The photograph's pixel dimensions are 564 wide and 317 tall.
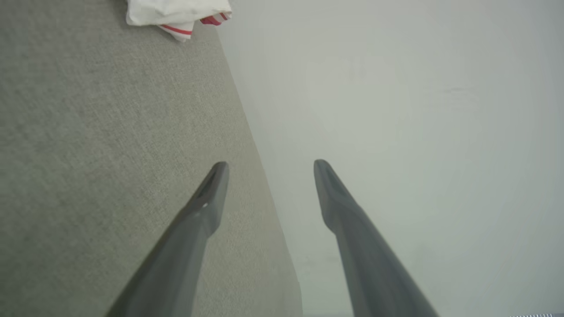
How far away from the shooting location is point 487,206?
27.49 inches

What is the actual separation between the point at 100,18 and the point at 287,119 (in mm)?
518

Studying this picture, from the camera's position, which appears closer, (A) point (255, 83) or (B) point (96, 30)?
(B) point (96, 30)

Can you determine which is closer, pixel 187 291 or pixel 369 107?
pixel 187 291

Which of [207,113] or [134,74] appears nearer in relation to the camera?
[134,74]

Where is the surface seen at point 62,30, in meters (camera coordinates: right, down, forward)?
(-0.133, -0.074, 0.122)

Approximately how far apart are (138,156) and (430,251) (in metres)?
1.02

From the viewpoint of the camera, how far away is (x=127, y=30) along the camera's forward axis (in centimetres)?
16.8

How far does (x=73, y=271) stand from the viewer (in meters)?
0.11

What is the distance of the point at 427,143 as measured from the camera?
0.63 metres

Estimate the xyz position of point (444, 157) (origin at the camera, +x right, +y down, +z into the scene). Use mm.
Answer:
(498, 18, 641)

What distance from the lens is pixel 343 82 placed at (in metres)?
0.58

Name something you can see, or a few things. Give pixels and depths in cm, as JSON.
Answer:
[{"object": "garment", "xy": [176, 15], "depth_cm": 18.8}]

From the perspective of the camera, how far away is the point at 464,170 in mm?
651

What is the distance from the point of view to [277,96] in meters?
0.61

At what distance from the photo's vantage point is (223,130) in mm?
300

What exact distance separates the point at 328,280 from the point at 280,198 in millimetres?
500

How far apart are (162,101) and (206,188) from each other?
0.14 metres
